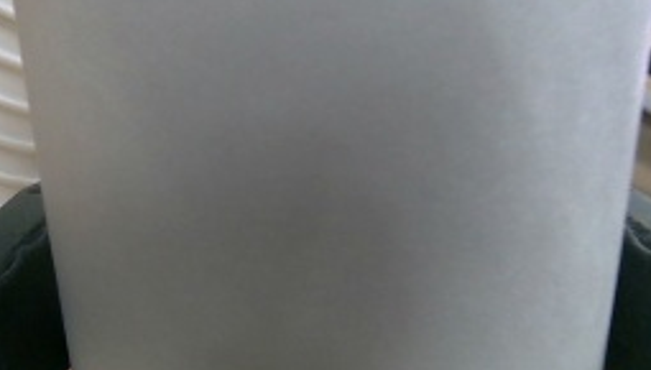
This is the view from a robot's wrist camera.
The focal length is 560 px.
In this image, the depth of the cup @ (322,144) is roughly 5 cm.
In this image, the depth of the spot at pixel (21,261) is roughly 7 cm.
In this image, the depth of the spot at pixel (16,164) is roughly 17 cm.
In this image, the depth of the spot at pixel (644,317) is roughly 8 cm.
